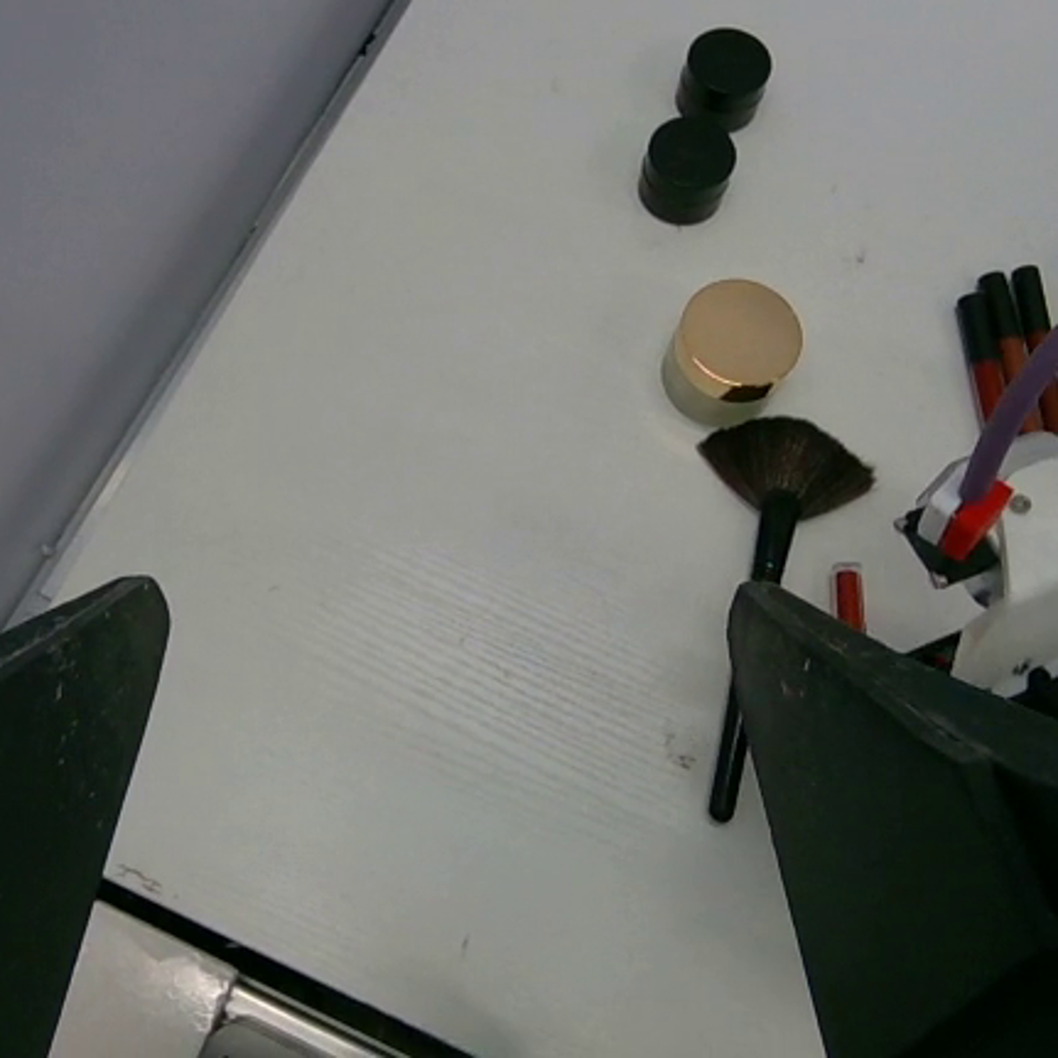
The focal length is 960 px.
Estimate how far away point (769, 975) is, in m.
0.380
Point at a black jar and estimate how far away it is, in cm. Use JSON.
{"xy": [688, 170], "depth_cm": 47.3}
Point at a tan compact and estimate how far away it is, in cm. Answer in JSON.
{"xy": [732, 349], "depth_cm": 42.4}
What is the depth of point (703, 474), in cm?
45.1
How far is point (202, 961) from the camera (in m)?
0.377
